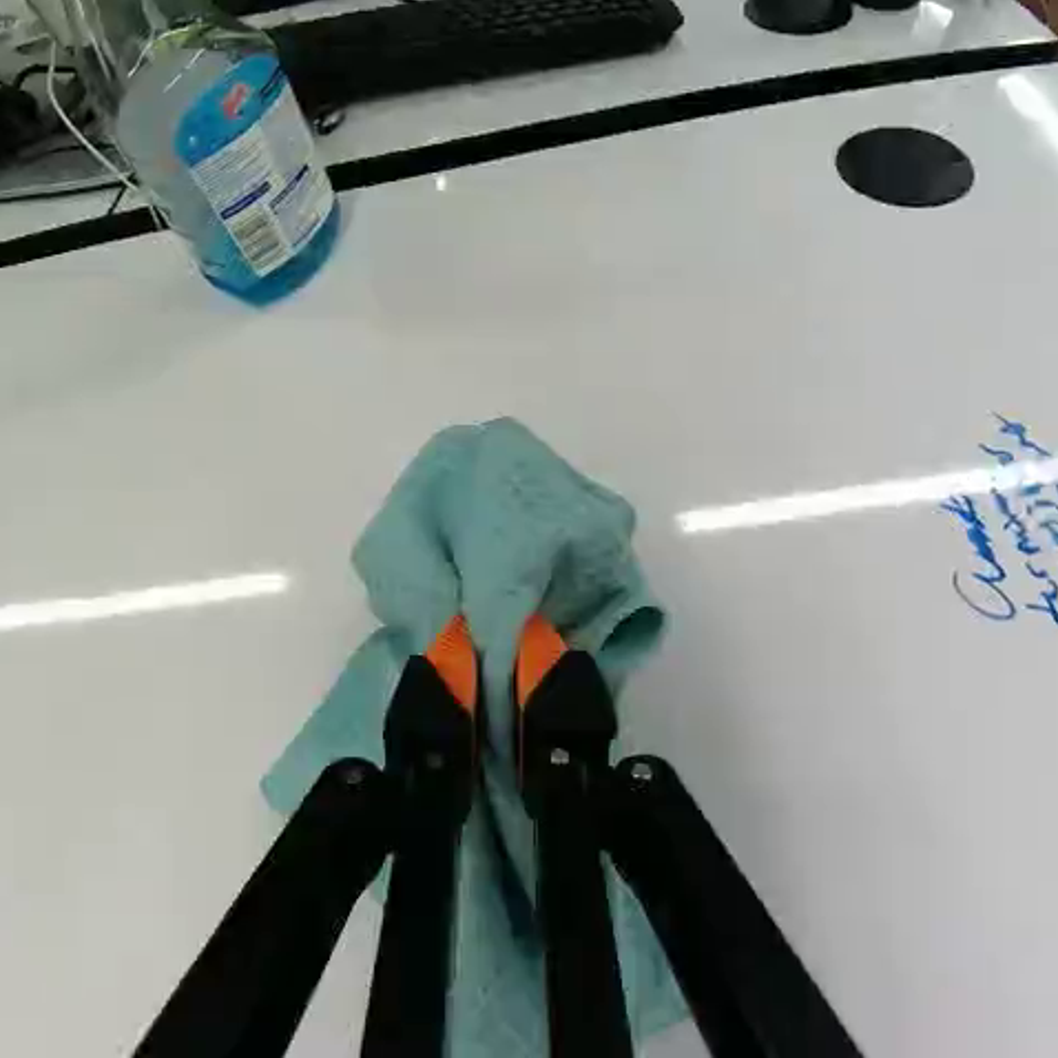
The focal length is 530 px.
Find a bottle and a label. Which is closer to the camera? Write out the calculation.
Bottle: pixel (189, 83), depth ≈ 27.3 cm
Label: pixel (242, 140), depth ≈ 30.1 cm
Comparison: 27.3 < 30.1
Answer: bottle
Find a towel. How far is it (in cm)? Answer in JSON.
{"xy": [488, 532], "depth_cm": 14.7}
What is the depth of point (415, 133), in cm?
43.3
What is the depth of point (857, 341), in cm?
31.2
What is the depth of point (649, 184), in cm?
38.4
